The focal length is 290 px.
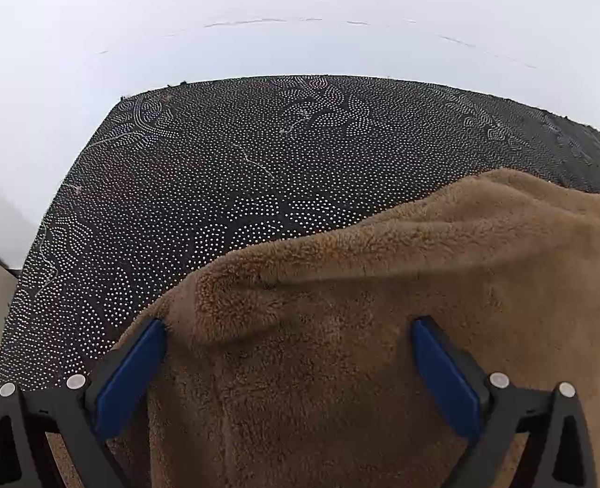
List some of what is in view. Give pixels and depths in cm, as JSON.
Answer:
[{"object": "dotted mat", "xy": [222, 179], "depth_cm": 20.5}]

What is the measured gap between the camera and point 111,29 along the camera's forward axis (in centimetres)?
26.5

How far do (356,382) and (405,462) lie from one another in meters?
0.046

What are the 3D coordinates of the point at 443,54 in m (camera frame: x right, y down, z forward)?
(0.226, -0.289, 0.337)

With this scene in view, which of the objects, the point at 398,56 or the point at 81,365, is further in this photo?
the point at 398,56

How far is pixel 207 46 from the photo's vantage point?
324mm

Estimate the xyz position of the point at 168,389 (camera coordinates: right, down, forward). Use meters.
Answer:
(-0.053, 0.060, 0.099)

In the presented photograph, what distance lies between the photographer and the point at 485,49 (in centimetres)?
31.4

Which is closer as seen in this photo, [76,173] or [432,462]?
[432,462]

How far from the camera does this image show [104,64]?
1.005ft

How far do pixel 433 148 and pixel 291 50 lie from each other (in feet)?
0.807

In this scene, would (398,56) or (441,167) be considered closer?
(441,167)

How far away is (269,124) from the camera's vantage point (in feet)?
0.807

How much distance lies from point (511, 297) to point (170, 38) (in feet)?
1.542

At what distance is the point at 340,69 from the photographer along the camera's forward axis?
36.7 centimetres

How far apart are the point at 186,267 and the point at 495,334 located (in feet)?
0.569

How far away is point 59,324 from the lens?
0.132 meters

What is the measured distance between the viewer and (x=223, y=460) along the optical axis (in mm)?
90
